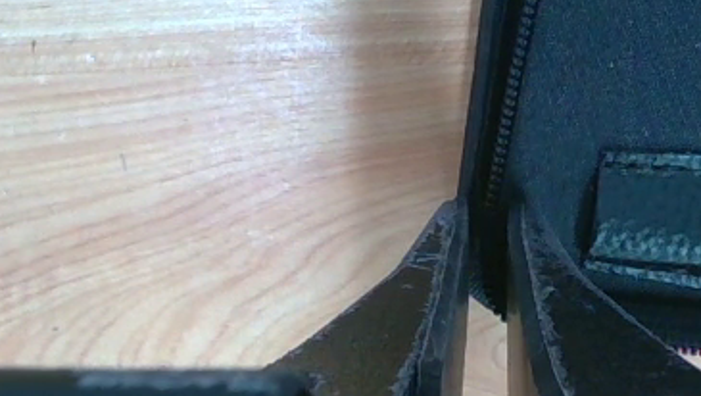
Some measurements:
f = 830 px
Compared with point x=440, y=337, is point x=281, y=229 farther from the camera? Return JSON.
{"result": true}
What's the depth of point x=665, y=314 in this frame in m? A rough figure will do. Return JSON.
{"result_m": 0.15}
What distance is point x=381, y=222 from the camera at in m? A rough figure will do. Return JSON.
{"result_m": 0.16}
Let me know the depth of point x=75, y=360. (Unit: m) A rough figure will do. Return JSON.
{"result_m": 0.18}
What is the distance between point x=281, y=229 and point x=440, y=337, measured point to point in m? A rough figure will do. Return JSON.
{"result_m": 0.08}
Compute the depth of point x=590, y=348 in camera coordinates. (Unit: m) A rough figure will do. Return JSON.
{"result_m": 0.08}
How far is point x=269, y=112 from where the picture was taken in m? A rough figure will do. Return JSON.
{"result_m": 0.15}
